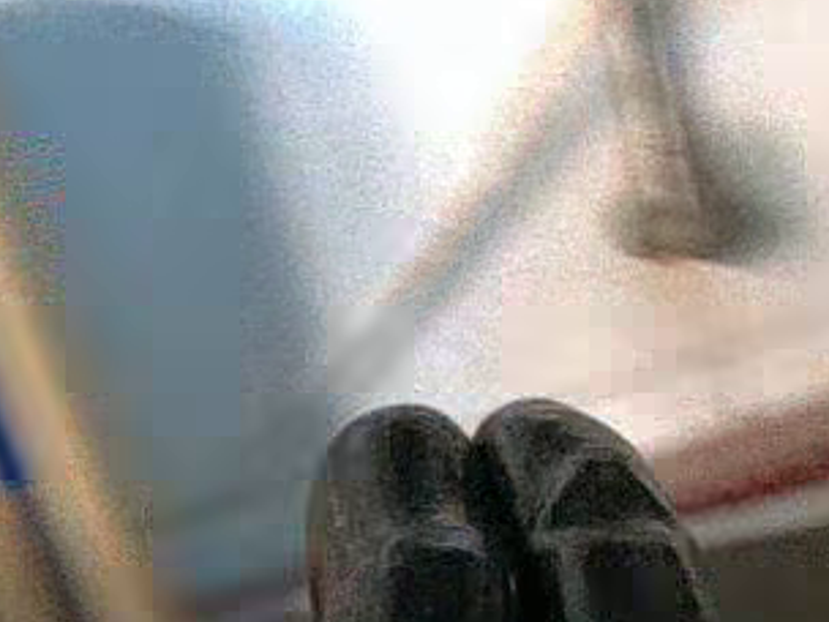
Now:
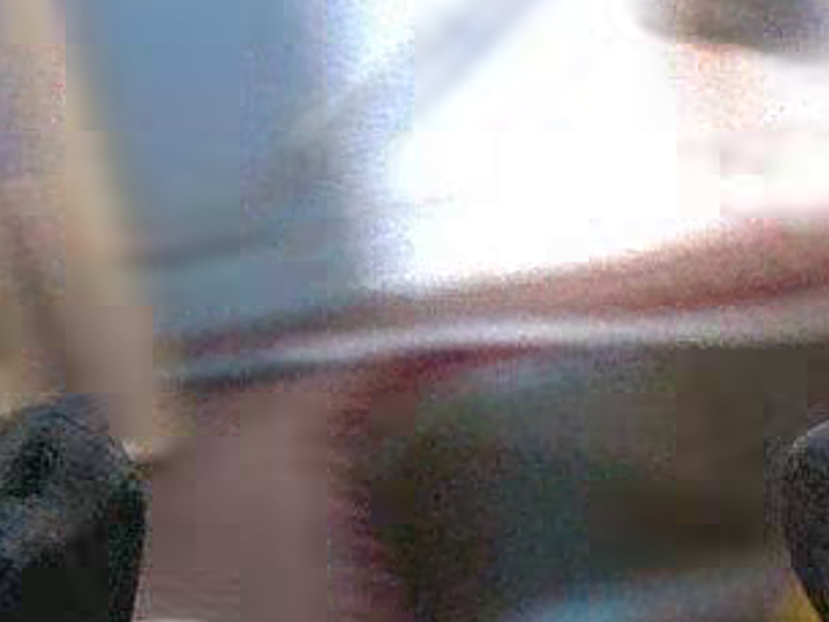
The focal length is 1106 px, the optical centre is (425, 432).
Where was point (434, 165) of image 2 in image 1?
hidden
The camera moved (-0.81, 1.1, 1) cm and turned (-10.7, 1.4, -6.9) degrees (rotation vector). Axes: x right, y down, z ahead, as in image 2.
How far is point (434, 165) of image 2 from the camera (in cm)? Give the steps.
In image 1: hidden, so can't triangulate
Depth by eye ≈ 50.1 cm
